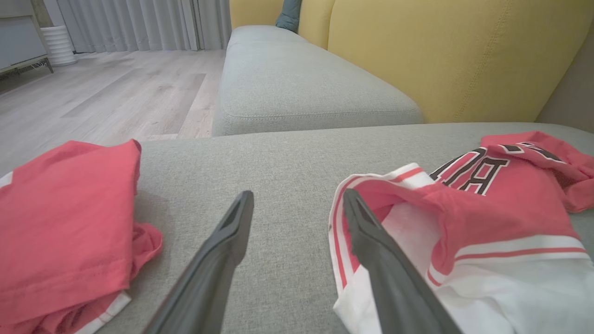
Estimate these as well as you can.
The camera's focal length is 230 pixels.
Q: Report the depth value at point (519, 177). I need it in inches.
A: About 8.4 inches from the camera.
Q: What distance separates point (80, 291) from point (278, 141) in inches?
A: Somewhere around 10.6 inches.
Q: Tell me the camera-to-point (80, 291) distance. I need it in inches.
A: That's 4.8 inches.
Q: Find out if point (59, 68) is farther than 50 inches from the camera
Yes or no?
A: Yes
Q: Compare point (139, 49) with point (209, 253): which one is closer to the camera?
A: Point (209, 253), by the look of it.
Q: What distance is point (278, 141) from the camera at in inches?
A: It's 13.5 inches away.
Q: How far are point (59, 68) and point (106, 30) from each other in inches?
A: Looks like 40.6 inches.
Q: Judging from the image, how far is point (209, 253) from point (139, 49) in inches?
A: The distance is about 158.6 inches.
